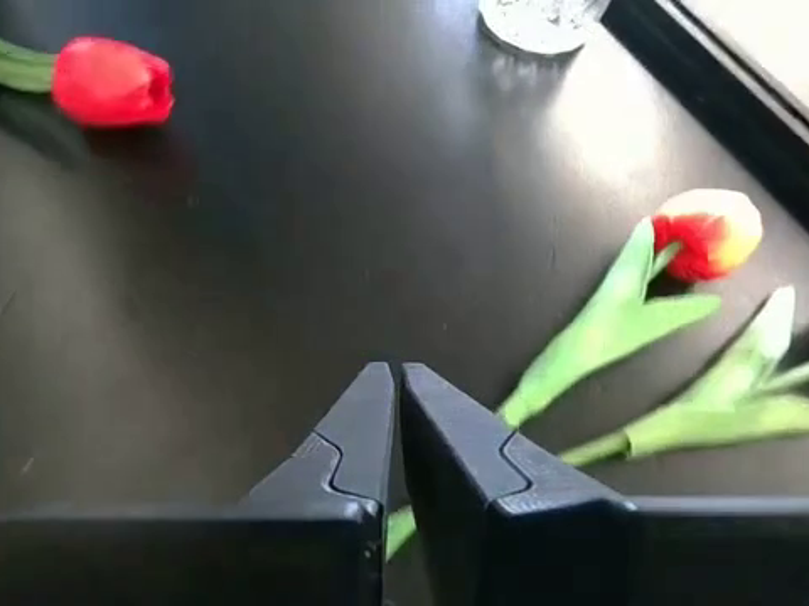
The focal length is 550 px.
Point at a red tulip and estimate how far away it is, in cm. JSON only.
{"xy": [112, 78], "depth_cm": 20.9}
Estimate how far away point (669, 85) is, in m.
0.28
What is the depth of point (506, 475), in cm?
6.3
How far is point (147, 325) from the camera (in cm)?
19.5
